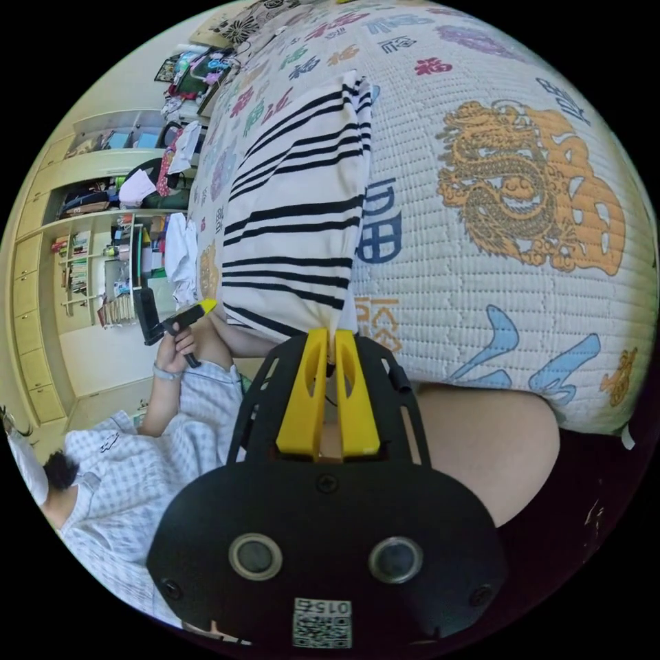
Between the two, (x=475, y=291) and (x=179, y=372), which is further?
(x=179, y=372)

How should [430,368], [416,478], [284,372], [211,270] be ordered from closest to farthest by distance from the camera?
[416,478]
[284,372]
[430,368]
[211,270]

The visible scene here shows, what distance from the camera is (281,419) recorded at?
6.7 cm

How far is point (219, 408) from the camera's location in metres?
0.383

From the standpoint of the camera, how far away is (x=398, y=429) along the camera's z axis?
0.062 m

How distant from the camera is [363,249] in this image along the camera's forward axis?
17.4 centimetres

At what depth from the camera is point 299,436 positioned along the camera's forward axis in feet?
0.201

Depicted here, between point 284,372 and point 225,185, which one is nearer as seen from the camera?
point 284,372

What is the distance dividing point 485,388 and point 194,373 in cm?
55.5

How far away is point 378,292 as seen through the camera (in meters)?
0.172

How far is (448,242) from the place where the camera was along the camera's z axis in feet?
0.401

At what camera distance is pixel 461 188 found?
10.3 cm

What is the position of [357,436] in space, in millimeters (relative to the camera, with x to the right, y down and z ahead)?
(10, 36, 61)

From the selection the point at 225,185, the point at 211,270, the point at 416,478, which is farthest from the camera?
the point at 211,270

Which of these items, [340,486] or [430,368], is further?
[430,368]

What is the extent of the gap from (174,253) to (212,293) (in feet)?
0.969

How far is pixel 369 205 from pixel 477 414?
206 mm

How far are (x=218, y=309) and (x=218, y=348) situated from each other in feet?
0.370

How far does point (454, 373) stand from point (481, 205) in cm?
13.2

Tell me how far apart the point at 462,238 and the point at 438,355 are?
0.094 metres

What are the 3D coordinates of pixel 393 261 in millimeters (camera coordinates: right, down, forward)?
(57, -63, 156)

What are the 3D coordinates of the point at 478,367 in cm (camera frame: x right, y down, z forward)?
(11.2, 2.5, 11.7)

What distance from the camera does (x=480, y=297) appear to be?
11.2 cm
